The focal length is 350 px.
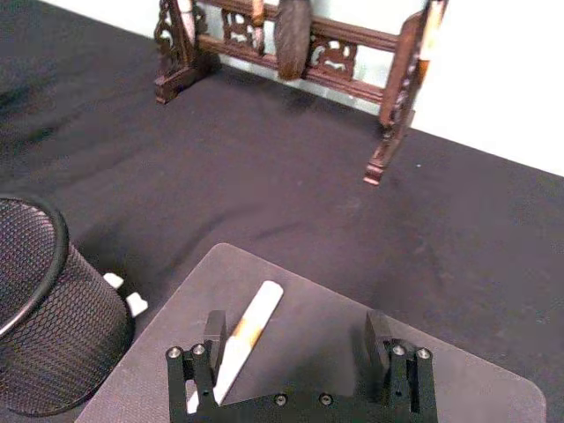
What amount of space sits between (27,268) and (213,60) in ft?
1.031

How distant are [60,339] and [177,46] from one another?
31.9 centimetres

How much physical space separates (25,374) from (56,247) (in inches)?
2.33

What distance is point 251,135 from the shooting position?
35.4cm

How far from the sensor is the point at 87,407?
19.2 cm

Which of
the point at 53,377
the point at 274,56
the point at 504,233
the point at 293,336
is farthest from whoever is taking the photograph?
the point at 274,56

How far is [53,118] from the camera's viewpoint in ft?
1.228

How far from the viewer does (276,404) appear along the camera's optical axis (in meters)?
0.100

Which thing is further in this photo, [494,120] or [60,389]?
[494,120]

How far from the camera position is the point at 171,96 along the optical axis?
392mm

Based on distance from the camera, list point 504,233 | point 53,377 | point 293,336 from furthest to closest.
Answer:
1. point 504,233
2. point 293,336
3. point 53,377

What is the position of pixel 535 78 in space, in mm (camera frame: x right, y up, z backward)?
(203, 106, -273)

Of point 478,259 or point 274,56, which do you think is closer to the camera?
point 478,259

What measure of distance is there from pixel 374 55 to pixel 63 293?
0.320 meters

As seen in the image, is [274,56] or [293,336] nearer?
[293,336]

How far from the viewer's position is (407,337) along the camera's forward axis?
0.219 meters

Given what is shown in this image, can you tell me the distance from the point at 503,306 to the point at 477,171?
134 millimetres

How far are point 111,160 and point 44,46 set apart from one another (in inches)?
11.36

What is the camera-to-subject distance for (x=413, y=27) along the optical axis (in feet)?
0.803

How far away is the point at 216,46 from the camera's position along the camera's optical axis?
35.7 centimetres

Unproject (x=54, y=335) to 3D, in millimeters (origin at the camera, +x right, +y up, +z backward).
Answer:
(-101, -55, -154)

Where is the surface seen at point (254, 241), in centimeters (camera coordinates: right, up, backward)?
(-2.0, -2.3, -27.0)

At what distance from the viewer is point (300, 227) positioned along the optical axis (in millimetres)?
278
